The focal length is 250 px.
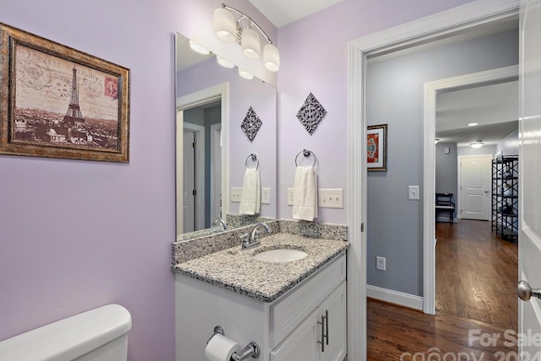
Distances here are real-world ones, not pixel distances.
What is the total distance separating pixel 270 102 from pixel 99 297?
4.87ft

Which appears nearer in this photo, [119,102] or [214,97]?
[119,102]

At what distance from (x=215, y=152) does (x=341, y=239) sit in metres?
0.95

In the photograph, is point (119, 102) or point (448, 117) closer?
point (119, 102)

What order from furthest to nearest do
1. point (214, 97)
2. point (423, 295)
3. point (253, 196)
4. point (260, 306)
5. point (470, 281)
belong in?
point (470, 281) > point (423, 295) > point (253, 196) > point (214, 97) > point (260, 306)

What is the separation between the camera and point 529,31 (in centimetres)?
96

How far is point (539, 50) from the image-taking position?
30.6 inches

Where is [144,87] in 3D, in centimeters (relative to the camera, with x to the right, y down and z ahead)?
(-54, -39, 106)

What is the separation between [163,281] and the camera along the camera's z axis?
1112 mm

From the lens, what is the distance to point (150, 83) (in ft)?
3.54

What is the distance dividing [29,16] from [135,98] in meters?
0.36

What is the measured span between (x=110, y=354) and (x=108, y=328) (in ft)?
0.28

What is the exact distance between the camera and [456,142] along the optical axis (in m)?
7.55

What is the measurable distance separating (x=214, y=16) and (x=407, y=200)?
218 centimetres

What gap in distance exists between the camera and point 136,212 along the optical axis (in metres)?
1.01

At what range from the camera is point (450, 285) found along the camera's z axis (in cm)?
278

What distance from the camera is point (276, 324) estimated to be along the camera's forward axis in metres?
0.90

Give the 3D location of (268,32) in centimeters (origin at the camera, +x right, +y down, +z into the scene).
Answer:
(-2, -105, 180)

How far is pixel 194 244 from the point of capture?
122 cm

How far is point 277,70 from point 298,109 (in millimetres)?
306

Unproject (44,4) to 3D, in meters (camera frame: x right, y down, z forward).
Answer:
(-0.71, -0.55, 0.79)

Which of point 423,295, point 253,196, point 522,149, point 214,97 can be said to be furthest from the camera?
point 423,295

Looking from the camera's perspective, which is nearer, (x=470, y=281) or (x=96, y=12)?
(x=96, y=12)
